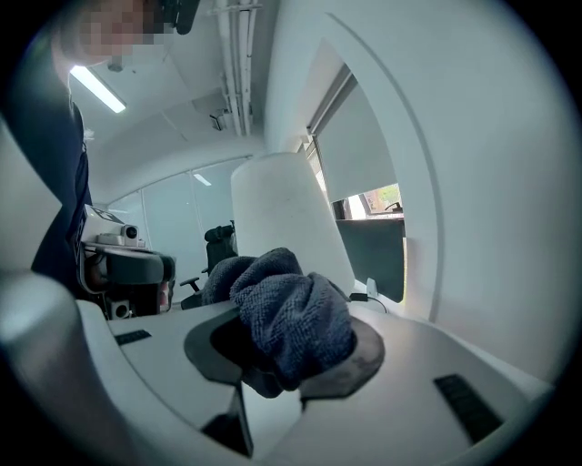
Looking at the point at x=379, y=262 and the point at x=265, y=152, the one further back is the point at x=265, y=152.
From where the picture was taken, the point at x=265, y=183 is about 5.2 in away.
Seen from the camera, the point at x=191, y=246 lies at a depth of 85.4 in.
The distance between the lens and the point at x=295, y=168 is 5.5 in.
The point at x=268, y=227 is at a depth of 5.1 in.
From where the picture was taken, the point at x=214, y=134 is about 83.5 in away.
